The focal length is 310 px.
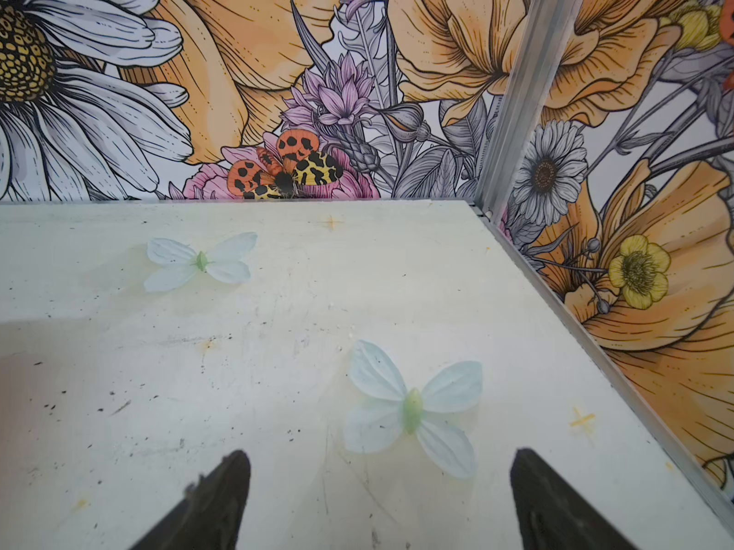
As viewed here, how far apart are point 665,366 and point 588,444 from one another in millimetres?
133

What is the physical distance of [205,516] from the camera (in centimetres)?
6.9

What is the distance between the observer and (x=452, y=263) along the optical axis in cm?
33.4

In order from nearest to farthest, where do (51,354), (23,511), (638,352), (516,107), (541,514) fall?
(541,514)
(23,511)
(51,354)
(638,352)
(516,107)

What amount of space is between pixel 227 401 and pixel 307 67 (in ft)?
1.109

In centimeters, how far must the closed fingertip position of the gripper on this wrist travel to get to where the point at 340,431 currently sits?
11.6

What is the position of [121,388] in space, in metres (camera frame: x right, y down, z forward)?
(-0.164, 0.071, 0.213)

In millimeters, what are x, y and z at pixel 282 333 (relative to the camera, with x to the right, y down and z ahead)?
(-68, 46, 254)

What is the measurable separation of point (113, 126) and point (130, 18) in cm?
10.7

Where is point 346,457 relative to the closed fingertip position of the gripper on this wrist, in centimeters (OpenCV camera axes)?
(-1.6, 5.1, 9.4)

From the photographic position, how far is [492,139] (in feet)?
1.457

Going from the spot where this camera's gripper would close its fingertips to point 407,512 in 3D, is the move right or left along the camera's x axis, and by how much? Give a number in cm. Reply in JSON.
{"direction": "right", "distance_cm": 1.9}

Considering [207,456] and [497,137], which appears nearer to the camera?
[207,456]

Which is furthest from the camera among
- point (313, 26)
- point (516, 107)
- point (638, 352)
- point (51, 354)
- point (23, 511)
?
point (516, 107)

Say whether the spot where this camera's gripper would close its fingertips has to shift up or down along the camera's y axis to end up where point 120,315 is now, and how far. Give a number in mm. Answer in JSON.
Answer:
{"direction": "up", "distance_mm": 23}

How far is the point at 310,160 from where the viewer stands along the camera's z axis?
42.7 cm

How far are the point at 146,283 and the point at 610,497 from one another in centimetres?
38.4

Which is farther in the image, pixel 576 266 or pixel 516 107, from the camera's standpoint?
pixel 516 107

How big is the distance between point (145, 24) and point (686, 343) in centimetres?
56.4

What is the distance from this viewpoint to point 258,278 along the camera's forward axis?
30.0 cm

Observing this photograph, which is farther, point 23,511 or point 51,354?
point 51,354

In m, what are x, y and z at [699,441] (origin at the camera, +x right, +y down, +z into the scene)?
(0.274, 0.127, 0.233)

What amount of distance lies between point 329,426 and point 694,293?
0.304 m

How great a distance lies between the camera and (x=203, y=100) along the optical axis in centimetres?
36.6

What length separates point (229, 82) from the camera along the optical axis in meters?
0.360

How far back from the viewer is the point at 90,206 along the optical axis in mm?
366

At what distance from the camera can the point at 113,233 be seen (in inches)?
13.23
